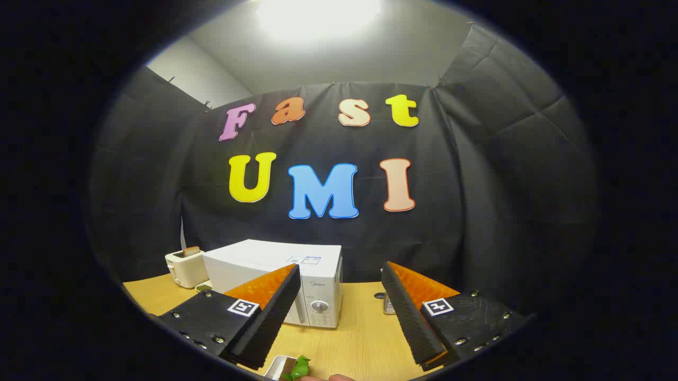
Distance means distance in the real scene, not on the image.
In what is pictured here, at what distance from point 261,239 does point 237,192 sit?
1.092 feet

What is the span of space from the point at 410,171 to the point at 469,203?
0.338 m

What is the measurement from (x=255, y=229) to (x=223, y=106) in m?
1.132

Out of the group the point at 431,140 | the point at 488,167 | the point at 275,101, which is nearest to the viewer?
the point at 488,167

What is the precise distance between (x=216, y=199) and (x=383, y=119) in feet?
3.621

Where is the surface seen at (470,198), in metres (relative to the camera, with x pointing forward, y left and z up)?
(0.640, -0.579, -0.007)

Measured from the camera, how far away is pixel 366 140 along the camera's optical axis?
836 millimetres

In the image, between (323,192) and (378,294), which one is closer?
(378,294)

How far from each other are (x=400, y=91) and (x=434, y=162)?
579 millimetres

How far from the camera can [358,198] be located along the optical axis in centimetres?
80.7

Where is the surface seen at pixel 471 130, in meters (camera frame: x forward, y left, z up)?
(0.620, -0.630, 0.378)

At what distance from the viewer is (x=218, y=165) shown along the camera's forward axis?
0.868 m

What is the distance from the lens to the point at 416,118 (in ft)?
2.706

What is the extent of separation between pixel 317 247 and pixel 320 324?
0.999 ft

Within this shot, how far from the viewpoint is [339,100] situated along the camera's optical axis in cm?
87.8

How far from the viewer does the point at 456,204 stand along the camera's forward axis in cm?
72.0

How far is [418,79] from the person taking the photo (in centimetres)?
156.3

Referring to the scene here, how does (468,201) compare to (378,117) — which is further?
(378,117)

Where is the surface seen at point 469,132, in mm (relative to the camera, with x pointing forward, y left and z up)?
(639, -628, 371)

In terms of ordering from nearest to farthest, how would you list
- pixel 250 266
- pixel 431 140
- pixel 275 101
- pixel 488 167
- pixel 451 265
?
pixel 250 266 < pixel 488 167 < pixel 451 265 < pixel 431 140 < pixel 275 101

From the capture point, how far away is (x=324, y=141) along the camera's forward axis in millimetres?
848

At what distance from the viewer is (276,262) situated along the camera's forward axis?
41.0 cm

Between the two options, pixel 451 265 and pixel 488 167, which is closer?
pixel 488 167
